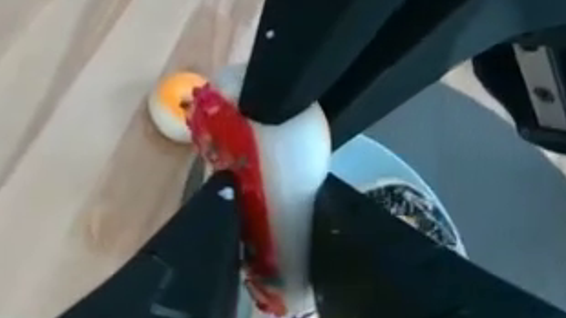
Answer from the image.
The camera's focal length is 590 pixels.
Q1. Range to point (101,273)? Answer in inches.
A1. About 12.7 in

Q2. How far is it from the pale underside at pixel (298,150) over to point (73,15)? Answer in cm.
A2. About 34.7 cm

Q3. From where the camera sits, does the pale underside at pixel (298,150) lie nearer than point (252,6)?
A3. Yes

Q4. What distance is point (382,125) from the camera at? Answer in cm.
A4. About 46.6 cm

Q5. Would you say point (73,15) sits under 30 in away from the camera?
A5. Yes

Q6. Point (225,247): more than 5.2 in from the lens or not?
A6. No

